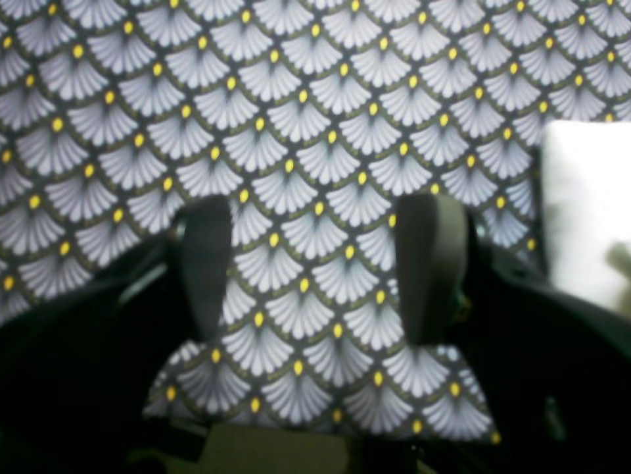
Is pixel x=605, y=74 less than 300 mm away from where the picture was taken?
yes

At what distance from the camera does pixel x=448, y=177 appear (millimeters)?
~190 mm

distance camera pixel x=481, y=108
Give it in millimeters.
~198 mm

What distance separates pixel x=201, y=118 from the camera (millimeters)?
~186 mm

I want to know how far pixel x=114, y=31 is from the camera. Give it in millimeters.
~190 mm

